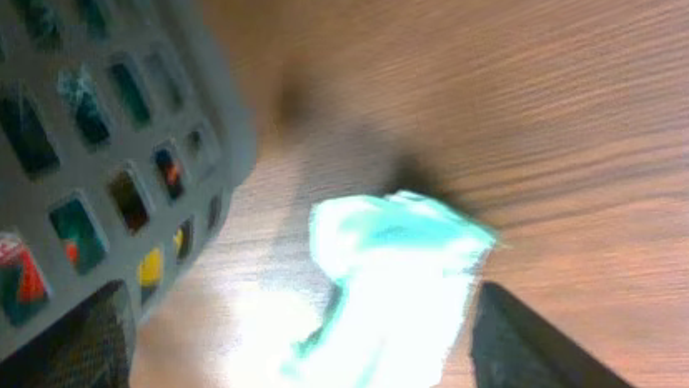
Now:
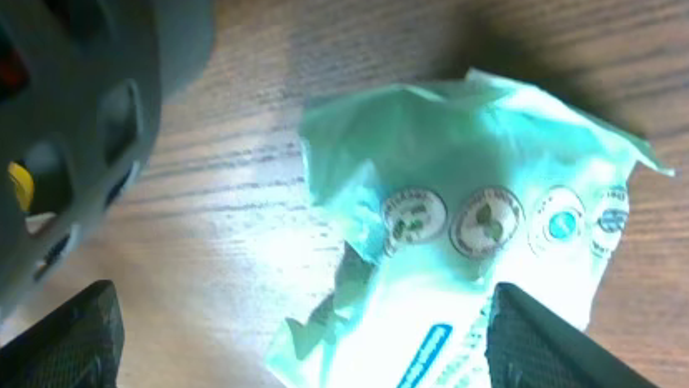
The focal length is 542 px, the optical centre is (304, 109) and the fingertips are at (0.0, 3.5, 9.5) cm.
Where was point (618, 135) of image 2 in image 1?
[478, 228]
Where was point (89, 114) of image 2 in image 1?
[205, 200]
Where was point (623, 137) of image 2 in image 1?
[481, 229]
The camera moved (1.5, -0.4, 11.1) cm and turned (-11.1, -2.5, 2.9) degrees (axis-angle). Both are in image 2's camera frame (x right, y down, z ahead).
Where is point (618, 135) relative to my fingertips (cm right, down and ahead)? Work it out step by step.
In image 1: (478, 228)
Lens distortion: small
With the camera's turn undone = (478, 228) rotated by (11.1, 2.5, -2.9) degrees = (504, 113)
Disparity in x = 504 − 618 = -114 px
Pixels from centre = 504 − 304 = 200 px
Depth = (focal length × move right − pixels from centre × move ahead) / disparity = (542 × 1.5 − 200 × 11.1) / (-114) = (813 − 2220) / (-114) = -1407 / (-114) = 12.3 cm
Right of the camera = (x − centre x) × depth / focal length = (618 − 304) × 12.3 / 542 = 7.1 cm
Down from the camera = (y − centre y) × depth / focal length = (135 − 109) × 12.3 / 542 = 0.6 cm
From the fingertips = (right, down, depth) − fingertips = (7.1, 0.6, 12.3) − (0.0, 3.5, 9.5) = (7.1, -2.9, 2.8) cm
Between the fingers? no
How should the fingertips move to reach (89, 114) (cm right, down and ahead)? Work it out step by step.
In image 1: (205, 200)
Lens distortion: small
With the camera's turn undone = (205, 200) rotated by (11.1, 2.5, -2.9) degrees = (233, 98)
Disparity in x = 233 − 89 = 144 px
Pixels from centre = 233 − 304 = -71 px
Depth = (focal length × move right − pixels from centre × move ahead) / disparity = (542 × 1.5 − (-71) × 11.1) / 144 = (813 − (-788.1)) / 144 = 1601.1 / 144 = 11.1 cm
Right of the camera = (x − centre x) × depth / focal length = (89 − 304) × 11.1 / 542 = -4.4 cm
Down from the camera = (y − centre y) × depth / focal length = (114 − 109) × 11.1 / 542 = 0.1 cm
From the fingertips = (right, down, depth) − fingertips = (-4.4, 0.1, 11.1) − (0.0, 3.5, 9.5) = (-4.4, -3.4, 1.6) cm
Between the fingers? no
